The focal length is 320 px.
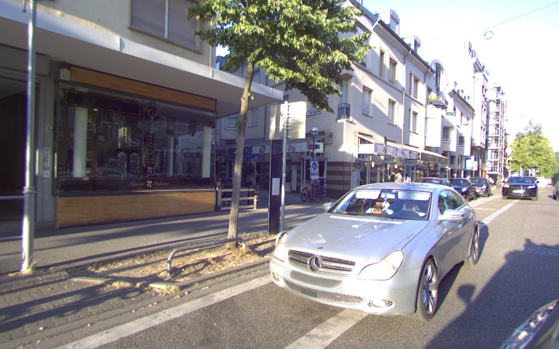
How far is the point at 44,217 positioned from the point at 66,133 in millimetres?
10841

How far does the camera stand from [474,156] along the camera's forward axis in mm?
41534

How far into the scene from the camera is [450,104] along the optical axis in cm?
3492

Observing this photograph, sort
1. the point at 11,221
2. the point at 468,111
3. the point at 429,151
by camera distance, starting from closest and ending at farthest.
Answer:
the point at 11,221, the point at 429,151, the point at 468,111

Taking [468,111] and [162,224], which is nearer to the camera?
[162,224]

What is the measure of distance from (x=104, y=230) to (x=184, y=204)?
2.80 meters

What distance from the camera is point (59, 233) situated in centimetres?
650

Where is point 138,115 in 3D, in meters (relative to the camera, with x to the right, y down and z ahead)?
(-3.79, -1.53, 8.41)

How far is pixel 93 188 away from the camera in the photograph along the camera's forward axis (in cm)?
758

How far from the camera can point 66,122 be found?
15771 mm

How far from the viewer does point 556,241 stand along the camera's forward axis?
291 inches

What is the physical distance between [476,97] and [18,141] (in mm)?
52011

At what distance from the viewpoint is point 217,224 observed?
334 inches

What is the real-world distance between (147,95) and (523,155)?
53.9 metres

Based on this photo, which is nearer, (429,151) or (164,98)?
(164,98)

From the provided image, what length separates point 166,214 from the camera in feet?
29.9

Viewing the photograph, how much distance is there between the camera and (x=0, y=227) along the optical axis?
631cm

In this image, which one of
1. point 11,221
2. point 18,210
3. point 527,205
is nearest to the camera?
point 11,221

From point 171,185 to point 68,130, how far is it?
34.2 ft

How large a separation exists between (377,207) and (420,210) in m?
0.65

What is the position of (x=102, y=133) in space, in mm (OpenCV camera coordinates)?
(-9511, -2120, 16833)

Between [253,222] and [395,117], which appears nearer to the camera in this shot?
[253,222]

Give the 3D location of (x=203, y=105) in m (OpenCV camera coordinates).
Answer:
(-2.42, -2.11, 10.04)
